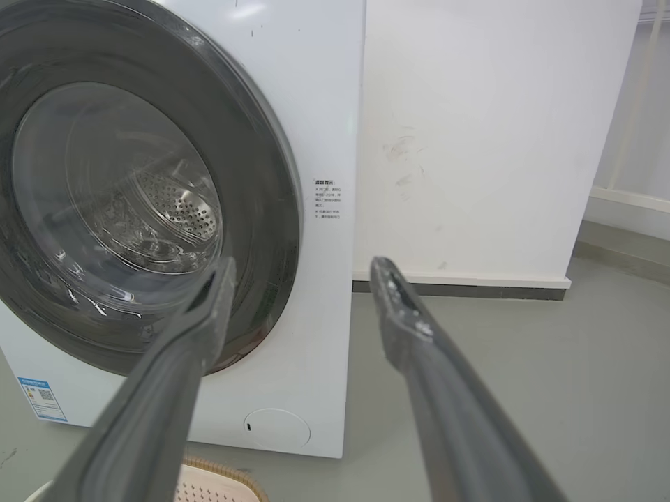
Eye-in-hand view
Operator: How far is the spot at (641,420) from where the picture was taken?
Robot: 0.742 meters
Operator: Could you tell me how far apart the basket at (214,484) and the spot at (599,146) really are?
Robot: 1.144 meters
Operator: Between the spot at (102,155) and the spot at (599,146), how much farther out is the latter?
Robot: 0.505 meters
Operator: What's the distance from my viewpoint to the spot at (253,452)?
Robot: 0.647 meters
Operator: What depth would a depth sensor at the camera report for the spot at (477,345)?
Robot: 0.950 meters
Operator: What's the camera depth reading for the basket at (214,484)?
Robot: 0.471 meters
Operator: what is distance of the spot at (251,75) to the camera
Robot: 0.357 meters
